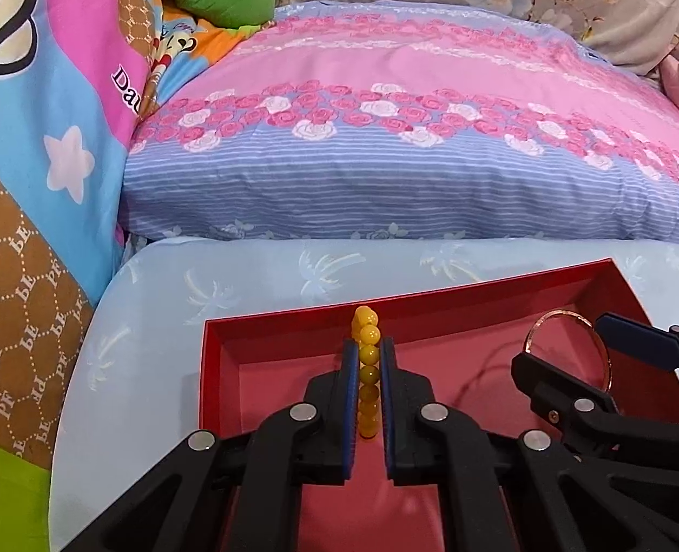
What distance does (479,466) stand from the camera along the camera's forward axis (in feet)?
0.176

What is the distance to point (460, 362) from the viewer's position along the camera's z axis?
0.178 m

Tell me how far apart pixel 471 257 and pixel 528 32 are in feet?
2.754

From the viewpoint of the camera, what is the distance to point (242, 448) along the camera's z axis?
0.233 feet

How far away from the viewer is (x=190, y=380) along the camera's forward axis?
181 mm

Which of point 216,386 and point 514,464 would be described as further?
point 216,386

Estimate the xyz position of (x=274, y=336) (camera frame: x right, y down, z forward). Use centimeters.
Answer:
(-3.3, 3.1, 16.4)

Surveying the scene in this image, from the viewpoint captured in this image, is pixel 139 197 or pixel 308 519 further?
pixel 139 197

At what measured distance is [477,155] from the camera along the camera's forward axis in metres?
0.249

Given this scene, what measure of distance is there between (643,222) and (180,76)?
0.601 meters

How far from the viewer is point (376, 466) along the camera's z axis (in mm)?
148

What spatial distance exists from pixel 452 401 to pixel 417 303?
60 millimetres

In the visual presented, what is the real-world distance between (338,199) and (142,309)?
17.7cm

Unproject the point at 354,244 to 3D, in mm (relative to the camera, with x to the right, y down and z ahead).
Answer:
(11, -23, 240)

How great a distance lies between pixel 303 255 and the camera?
23.6 cm

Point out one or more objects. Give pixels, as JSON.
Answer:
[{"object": "yellow bead bracelet", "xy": [368, 375]}]

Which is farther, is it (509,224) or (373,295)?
(509,224)

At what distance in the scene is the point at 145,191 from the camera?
0.268m
